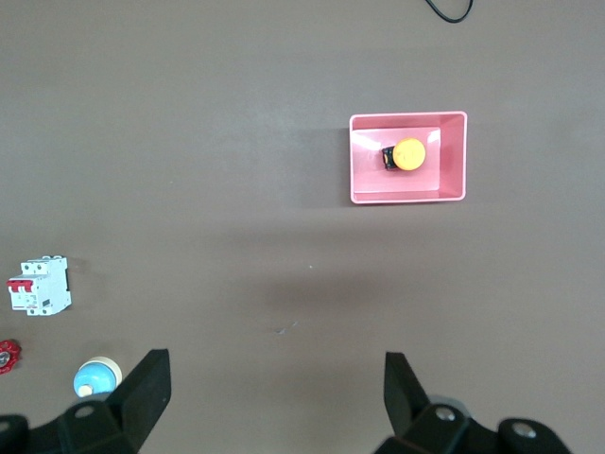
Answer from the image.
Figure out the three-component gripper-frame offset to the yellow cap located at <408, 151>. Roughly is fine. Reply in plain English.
139 mm right, 119 mm up and 291 mm forward, relative to the hand.

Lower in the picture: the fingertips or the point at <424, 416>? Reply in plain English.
The point at <424, 416> is lower in the picture.

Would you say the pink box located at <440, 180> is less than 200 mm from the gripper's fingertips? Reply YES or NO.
NO

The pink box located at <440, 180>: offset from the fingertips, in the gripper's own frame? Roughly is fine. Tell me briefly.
Shift 208 mm right, 87 mm up and 369 mm forward.

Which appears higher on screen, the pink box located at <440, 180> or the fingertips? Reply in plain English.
In the shot, the pink box located at <440, 180> appears higher than the fingertips.

